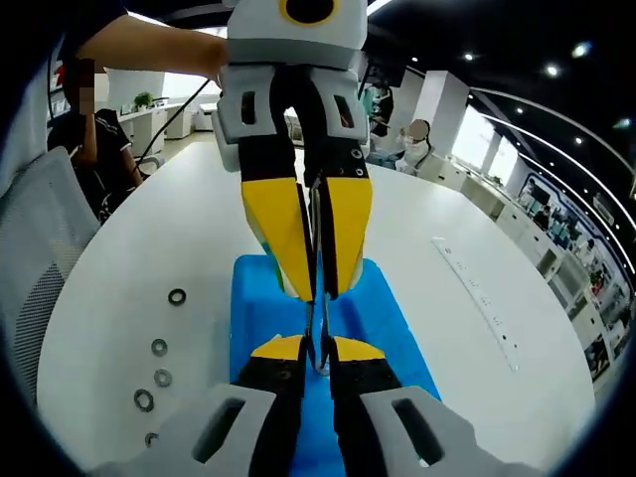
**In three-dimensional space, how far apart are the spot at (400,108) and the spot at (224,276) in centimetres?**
461.4

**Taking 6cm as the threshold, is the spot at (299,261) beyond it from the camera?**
yes

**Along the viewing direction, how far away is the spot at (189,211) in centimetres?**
26.4

